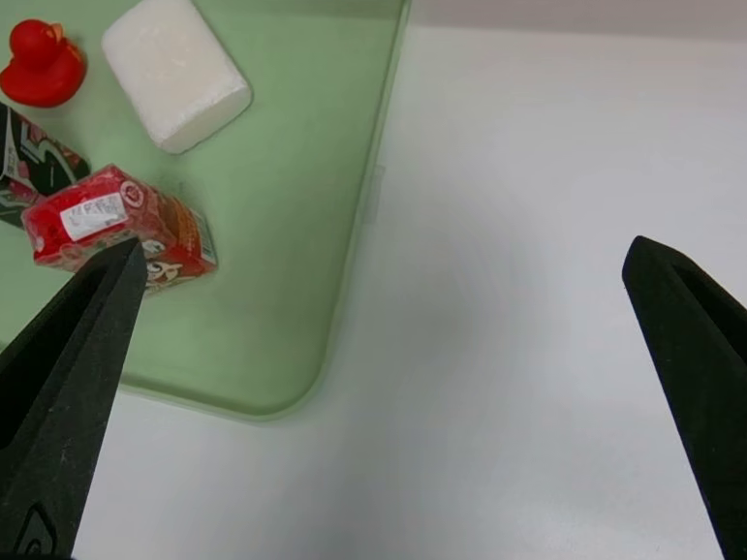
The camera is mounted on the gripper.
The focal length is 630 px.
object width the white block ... 57 millimeters
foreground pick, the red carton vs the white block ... The red carton
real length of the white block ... 88 millimeters
